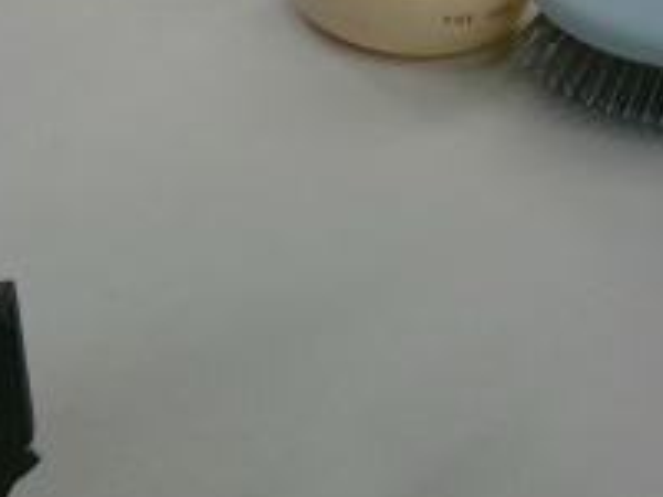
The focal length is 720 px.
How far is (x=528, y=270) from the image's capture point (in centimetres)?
21.0

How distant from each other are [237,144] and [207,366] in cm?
9.1

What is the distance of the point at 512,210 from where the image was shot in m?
0.228

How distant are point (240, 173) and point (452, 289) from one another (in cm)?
7.8

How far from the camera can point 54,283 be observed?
19.2 cm

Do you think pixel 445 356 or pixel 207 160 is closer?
pixel 445 356

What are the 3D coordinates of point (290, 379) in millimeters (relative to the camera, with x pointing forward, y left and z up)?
(177, 10, -32)

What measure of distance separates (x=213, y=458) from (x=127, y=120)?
0.132 m

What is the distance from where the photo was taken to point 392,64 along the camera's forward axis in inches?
11.18

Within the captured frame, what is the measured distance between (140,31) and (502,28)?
0.470ft

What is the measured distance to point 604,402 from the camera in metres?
0.179

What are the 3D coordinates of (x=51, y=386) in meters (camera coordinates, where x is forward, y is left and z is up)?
(0.169, 0.067, -0.033)

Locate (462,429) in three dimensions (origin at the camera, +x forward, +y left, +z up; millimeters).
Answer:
(171, -31, -43)

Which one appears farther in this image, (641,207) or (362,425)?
(641,207)

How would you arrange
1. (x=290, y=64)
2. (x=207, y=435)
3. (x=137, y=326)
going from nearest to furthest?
(x=207, y=435), (x=137, y=326), (x=290, y=64)

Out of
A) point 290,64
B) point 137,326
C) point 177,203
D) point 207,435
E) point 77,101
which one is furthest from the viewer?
point 290,64

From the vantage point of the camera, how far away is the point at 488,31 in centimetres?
27.7

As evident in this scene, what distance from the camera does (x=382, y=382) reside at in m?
0.178

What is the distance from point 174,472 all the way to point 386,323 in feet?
0.221

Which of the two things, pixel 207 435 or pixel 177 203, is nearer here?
pixel 207 435

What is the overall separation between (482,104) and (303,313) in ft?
0.401

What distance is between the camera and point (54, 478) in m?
0.153

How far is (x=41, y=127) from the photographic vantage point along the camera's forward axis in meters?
0.238
